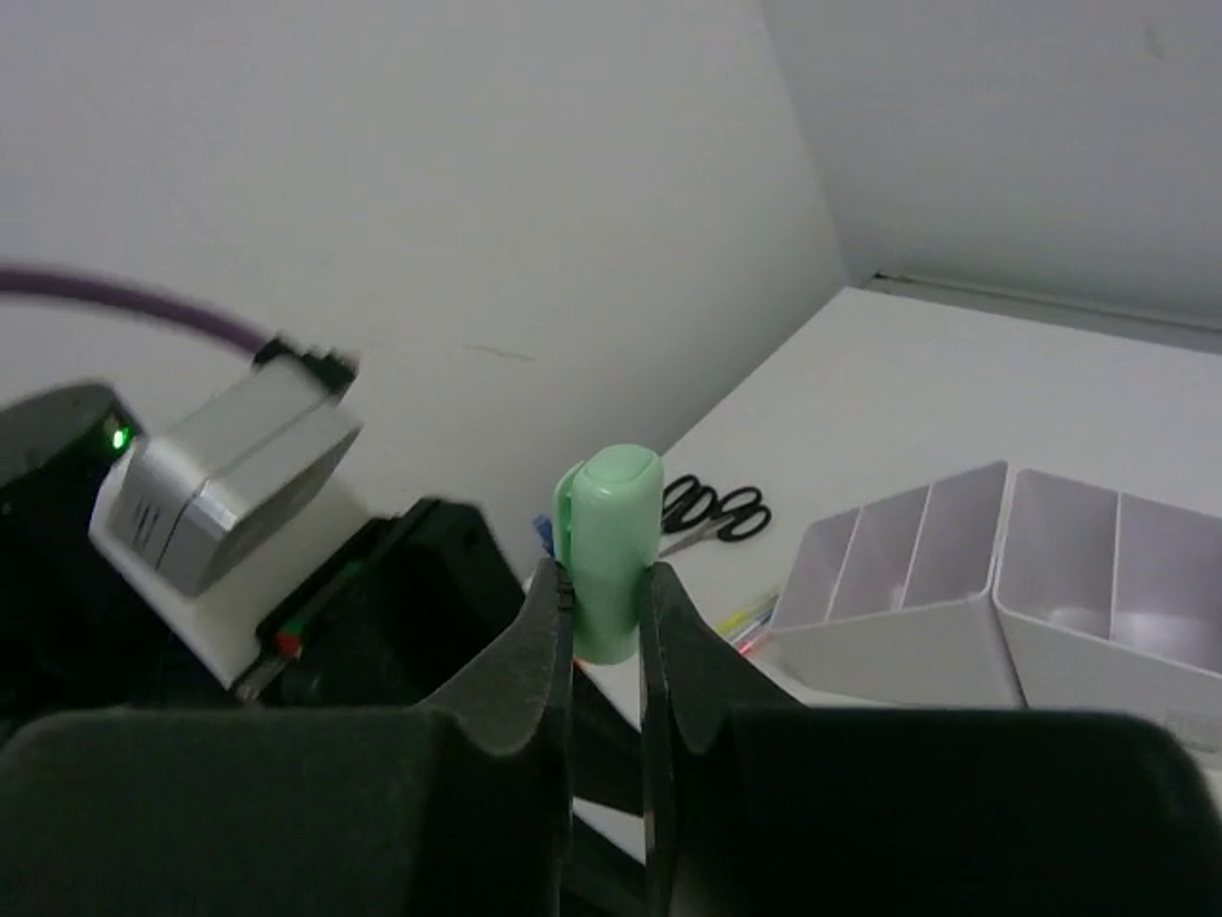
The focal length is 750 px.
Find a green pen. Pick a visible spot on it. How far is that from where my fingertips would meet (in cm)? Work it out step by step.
Where the fingertips would meet: pixel (610, 582), depth ≈ 14.9 cm
Green pen: pixel (608, 497), depth ≈ 13.7 cm
Ahead = object depth - fingertip depth = 13.7 - 14.9 = -1.2 cm
Right of the fingertips ≈ 0.0 cm
Down from the fingertips ≈ -1.7 cm
Straight-line distance = sqrt(ahead^2 + right^2 + down^2) = sqrt((-1.2)^2 + 0.0^2 + (-1.7)^2) = 2.1 cm
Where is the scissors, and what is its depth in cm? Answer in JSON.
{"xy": [736, 516], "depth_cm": 67.0}
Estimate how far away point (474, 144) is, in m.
0.682
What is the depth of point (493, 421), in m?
0.780
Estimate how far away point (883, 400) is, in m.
0.694
